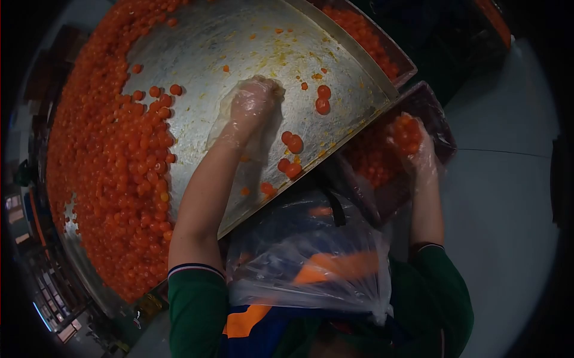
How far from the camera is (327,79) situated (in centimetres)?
34.3

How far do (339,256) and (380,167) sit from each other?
57.2 cm

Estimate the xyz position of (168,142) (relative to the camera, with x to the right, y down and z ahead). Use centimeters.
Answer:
(-27.5, -9.2, 36.7)

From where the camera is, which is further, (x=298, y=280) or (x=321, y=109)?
(x=321, y=109)

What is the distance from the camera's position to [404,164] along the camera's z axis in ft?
1.137

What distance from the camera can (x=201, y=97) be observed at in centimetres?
36.1

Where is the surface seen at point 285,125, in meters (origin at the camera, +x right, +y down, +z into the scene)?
(0.002, -0.112, 0.364)

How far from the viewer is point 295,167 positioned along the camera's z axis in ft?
1.177

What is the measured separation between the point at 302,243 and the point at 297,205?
18.4 cm

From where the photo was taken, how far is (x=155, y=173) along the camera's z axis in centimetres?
36.2

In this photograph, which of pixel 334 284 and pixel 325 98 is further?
pixel 325 98

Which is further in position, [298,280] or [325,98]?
[325,98]

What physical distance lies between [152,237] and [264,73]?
0.495m

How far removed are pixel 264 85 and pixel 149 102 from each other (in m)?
0.346

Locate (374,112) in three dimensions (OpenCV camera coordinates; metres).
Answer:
(0.199, -0.149, 0.347)

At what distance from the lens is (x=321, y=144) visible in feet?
1.195

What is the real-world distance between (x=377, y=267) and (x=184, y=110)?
47.5 centimetres

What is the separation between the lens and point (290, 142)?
0.342 m

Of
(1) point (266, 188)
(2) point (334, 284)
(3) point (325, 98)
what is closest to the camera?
(2) point (334, 284)

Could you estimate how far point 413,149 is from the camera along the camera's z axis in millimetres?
319

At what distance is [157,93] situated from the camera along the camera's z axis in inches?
13.93

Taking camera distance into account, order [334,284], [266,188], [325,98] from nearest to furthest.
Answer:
[334,284]
[325,98]
[266,188]

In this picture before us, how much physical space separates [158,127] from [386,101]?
54.2 cm
